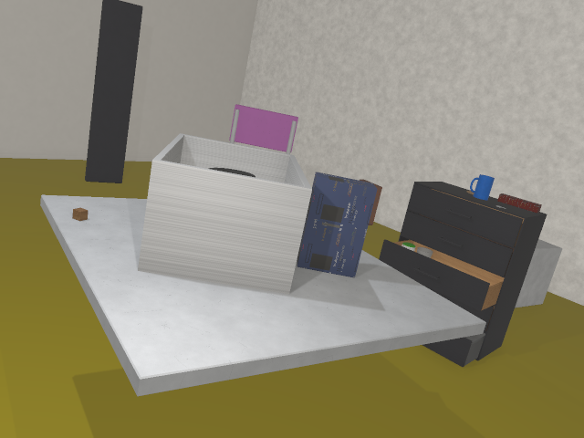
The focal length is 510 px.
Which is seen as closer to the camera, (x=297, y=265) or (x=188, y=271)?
(x=188, y=271)

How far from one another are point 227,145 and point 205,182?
389 millimetres

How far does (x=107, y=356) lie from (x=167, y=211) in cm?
111.9

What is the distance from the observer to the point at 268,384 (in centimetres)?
189.8

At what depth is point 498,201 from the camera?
2530 millimetres

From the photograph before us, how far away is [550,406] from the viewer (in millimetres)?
2160

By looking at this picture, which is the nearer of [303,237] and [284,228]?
[284,228]

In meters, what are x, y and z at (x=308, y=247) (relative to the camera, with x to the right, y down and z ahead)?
(0.039, 0.066, 1.181)

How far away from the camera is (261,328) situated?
0.872 m

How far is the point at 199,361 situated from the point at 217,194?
338 millimetres

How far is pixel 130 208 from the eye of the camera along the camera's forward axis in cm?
136.1

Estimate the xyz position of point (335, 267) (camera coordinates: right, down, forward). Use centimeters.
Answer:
(10.1, 11.3, 119.4)

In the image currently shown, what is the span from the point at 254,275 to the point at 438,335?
385mm

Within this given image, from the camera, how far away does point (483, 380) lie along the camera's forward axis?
2260mm

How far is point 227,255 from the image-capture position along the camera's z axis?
1.002 m

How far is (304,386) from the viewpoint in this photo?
76.13 inches

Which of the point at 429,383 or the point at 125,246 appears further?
the point at 429,383
